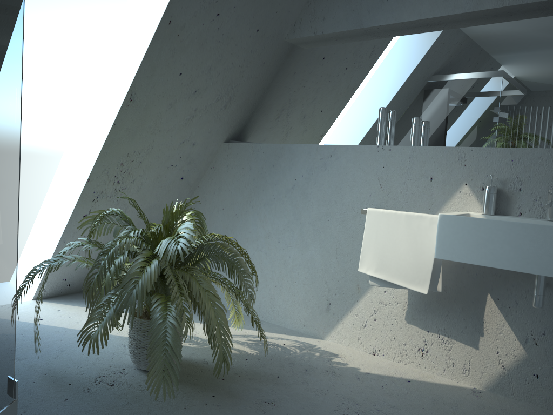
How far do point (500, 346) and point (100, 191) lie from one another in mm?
2507

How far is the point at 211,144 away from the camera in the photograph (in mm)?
3482

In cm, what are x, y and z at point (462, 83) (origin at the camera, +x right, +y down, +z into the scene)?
(100, -67, 259)

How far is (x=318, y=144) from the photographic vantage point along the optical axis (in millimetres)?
3026

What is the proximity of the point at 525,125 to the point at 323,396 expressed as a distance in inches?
65.5

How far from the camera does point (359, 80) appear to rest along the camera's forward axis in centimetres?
298

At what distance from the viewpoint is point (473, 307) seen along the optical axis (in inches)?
96.8

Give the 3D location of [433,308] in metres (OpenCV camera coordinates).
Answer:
(0.85, 0.55, 2.59)

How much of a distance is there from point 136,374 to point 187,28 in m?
1.85

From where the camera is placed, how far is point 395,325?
273 cm

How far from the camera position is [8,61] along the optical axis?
1.08m

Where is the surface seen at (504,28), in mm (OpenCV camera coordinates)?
(1169, -919, 2458)

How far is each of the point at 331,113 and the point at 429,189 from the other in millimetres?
864

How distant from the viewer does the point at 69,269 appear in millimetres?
3483

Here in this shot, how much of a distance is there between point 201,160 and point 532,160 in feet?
7.15

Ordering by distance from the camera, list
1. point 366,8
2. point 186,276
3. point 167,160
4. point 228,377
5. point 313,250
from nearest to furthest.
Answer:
point 186,276
point 228,377
point 366,8
point 313,250
point 167,160

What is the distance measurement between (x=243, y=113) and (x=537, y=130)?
190 centimetres

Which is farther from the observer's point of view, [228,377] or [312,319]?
[312,319]

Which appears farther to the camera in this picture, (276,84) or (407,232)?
(276,84)

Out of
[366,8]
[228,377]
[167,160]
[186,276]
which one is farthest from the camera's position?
[167,160]

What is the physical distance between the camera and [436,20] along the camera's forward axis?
103 inches

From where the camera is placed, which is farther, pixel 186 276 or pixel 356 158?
pixel 356 158

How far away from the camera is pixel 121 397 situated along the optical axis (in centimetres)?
211
